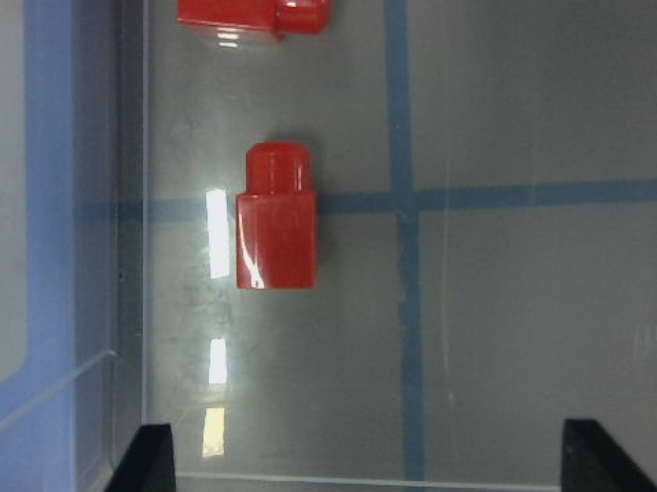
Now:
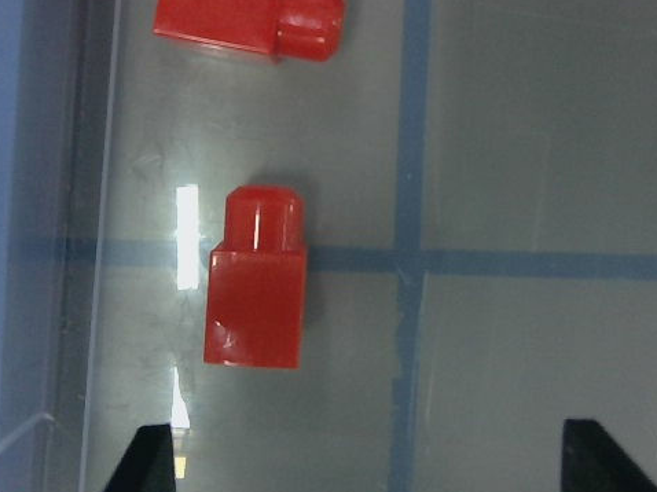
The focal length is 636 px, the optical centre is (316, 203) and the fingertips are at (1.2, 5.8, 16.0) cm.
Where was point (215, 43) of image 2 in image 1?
[227, 25]
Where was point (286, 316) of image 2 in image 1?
[302, 245]
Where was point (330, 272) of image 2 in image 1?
[337, 215]
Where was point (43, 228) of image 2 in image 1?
[99, 192]
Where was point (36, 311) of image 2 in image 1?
[98, 262]
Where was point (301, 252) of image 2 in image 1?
[310, 192]
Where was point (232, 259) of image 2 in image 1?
[254, 201]
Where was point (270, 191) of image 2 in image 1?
[281, 144]
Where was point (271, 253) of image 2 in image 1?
[285, 194]
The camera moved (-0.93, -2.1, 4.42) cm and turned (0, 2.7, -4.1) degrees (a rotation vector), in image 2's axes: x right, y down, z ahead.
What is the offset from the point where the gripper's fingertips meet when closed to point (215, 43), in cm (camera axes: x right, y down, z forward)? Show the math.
Match in image 1: (227, 25)
Lens distortion: small
Without the rotation = (227, 25) rotated by (0, -2.7, 4.1) degrees = (209, 17)
Shift in y = 17 - 43 = -26 px
Pixels from centre = 17 - 203 = -186 px
Depth = (focal length * move down - pixels from centre * move ahead) / shift = (636 * (-2.1) - (-186) * 4.42) / (-26) = (-1335.6 - (-822.12)) / (-26) = -513.48 / (-26) = 19.7 cm
Right of the camera = (x - centre x) * depth / focal length = (215 - 316) * 19.7 / 636 = -3.1 cm
Down from the camera = (y - centre y) * depth / focal length = (43 - 203) * 19.7 / 636 = -5.0 cm
Offset = (right, down, depth) - fingertips = (-3.1, -5.0, 19.7) - (1.2, 5.8, 16.0) = (-4.3, -10.8, 3.7) cm
Between the fingers? no
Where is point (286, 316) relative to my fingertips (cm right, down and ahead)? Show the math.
Match in image 1: (302, 245)
Lens distortion: small
Without the rotation = (302, 245) rotated by (0, -2.7, 4.1) degrees = (269, 243)
Shift in y = 243 - 316 = -73 px
Pixels from centre = 243 - 203 = 40 px
Depth = (focal length * move down - pixels from centre * move ahead) / shift = (636 * (-2.1) - 40 * 4.42) / (-73) = (-1335.6 - 176.8) / (-73) = -1512.4 / (-73) = 20.7 cm
Right of the camera = (x - centre x) * depth / focal length = (286 - 316) * 20.7 / 636 = -1.0 cm
Down from the camera = (y - centre y) * depth / focal length = (316 - 203) * 20.7 / 636 = 3.7 cm
Offset = (right, down, depth) - fingertips = (-1.0, 3.7, 20.7) - (1.2, 5.8, 16.0) = (-2.2, -2.1, 4.7) cm
Between the fingers? no
